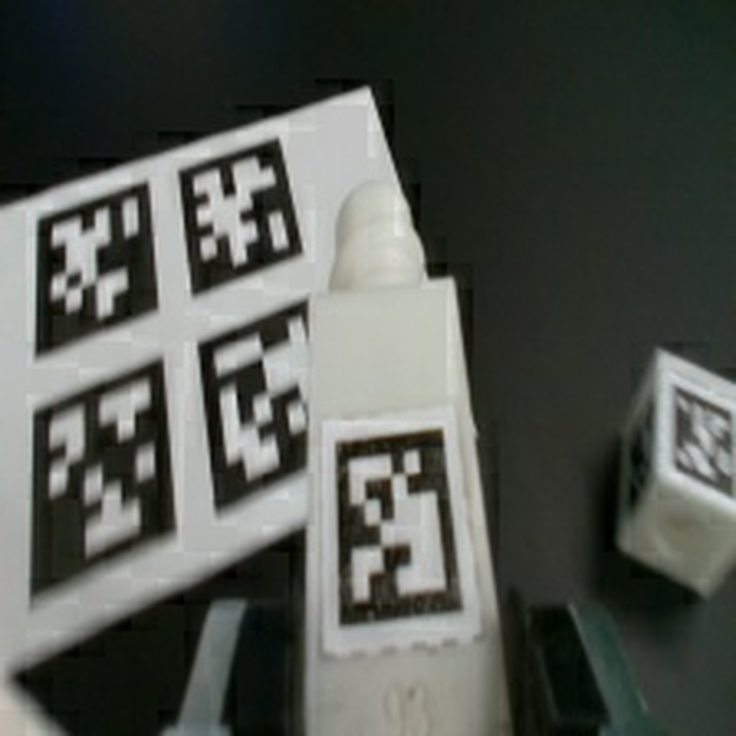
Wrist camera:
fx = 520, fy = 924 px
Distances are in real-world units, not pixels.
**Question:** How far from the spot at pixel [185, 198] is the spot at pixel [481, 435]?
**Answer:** Around 0.144 metres.

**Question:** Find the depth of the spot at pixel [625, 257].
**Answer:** Close to 0.232 metres.

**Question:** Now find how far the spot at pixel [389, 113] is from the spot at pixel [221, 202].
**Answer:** The distance is about 0.087 metres.

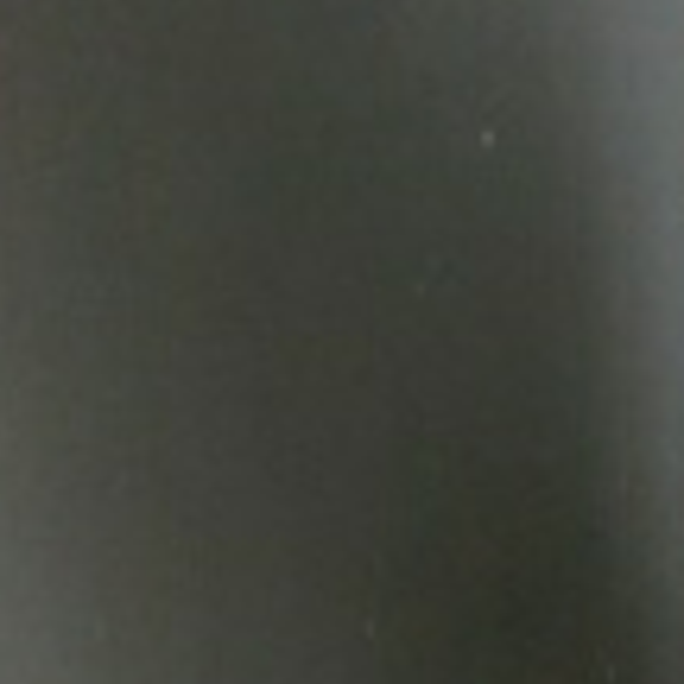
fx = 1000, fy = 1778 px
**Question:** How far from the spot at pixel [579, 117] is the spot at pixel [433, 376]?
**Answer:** Around 0.034 metres.

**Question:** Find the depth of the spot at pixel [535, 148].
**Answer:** Close to 0.158 metres.

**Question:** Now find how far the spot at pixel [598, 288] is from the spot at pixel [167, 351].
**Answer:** The distance is about 0.072 metres.

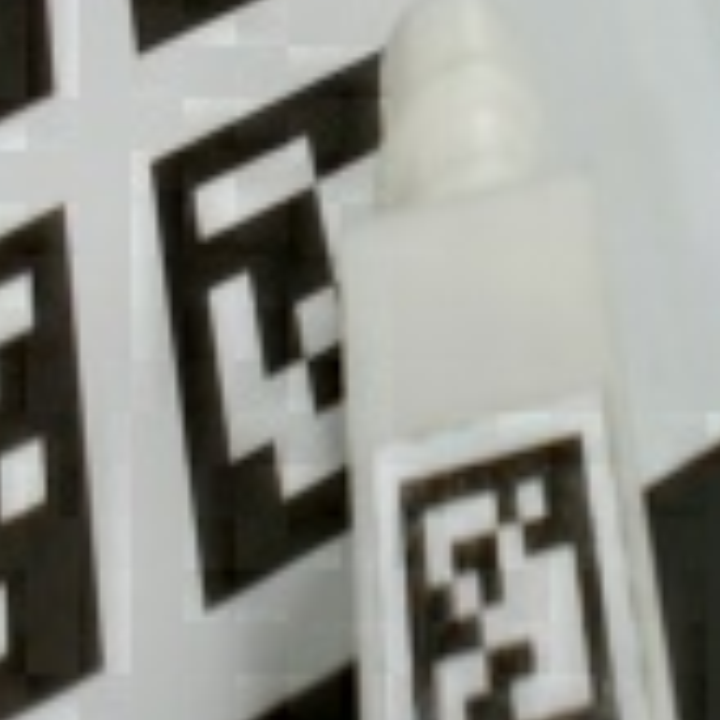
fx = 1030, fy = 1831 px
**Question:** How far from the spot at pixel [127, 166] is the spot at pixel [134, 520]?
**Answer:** Around 0.037 metres.

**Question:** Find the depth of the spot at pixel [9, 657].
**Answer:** Close to 0.144 metres.

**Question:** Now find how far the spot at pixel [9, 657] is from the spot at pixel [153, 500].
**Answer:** The distance is about 0.021 metres.

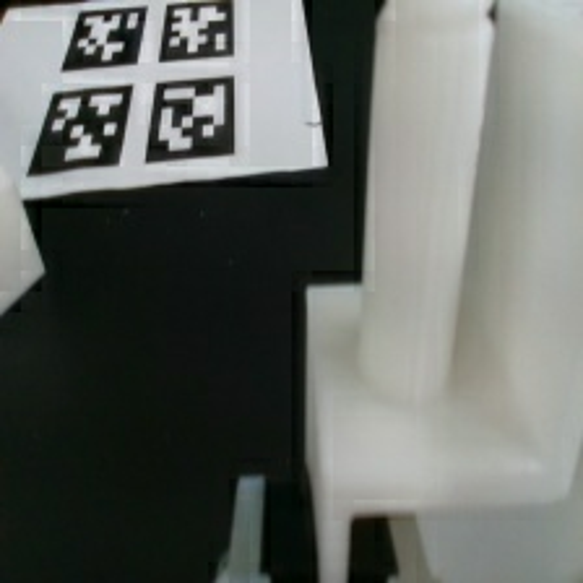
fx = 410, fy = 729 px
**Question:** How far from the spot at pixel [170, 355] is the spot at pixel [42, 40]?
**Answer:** Around 0.194 metres.

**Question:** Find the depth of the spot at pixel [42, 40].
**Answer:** Close to 0.276 metres.

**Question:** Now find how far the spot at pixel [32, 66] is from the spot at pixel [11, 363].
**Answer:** The distance is about 0.147 metres.

